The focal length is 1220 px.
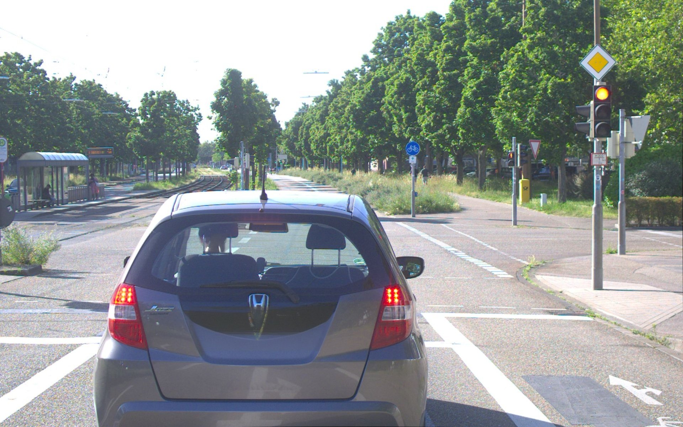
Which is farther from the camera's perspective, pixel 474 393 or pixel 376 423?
pixel 474 393

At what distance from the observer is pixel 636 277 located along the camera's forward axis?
836 inches

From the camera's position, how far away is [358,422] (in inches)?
225

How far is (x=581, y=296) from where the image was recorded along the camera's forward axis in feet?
60.7

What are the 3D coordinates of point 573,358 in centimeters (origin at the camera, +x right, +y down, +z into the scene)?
(222, 140, 1157)

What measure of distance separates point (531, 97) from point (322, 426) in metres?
47.9

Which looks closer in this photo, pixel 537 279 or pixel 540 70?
pixel 537 279

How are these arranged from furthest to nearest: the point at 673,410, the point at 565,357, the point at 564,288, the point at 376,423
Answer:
the point at 564,288 → the point at 565,357 → the point at 673,410 → the point at 376,423

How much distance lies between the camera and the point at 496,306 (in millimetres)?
16783

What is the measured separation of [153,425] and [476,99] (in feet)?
202

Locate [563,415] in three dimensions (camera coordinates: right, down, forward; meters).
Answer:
(1.56, 1.42, 8.49)

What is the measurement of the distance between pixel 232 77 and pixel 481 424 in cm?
4957

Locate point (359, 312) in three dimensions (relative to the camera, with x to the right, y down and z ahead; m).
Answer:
(0.10, 0.48, 5.73)

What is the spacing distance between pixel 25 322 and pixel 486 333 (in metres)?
5.26

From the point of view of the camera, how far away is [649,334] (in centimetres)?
1358

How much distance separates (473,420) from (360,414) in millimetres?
2811

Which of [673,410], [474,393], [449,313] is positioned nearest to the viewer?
[673,410]

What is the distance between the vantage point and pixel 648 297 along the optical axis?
17870 millimetres

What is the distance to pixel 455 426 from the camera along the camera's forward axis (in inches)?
319

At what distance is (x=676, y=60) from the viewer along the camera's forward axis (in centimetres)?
5549

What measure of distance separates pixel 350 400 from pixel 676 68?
51.8 m

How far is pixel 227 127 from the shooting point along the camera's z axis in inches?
2656

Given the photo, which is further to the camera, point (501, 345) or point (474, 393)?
point (501, 345)
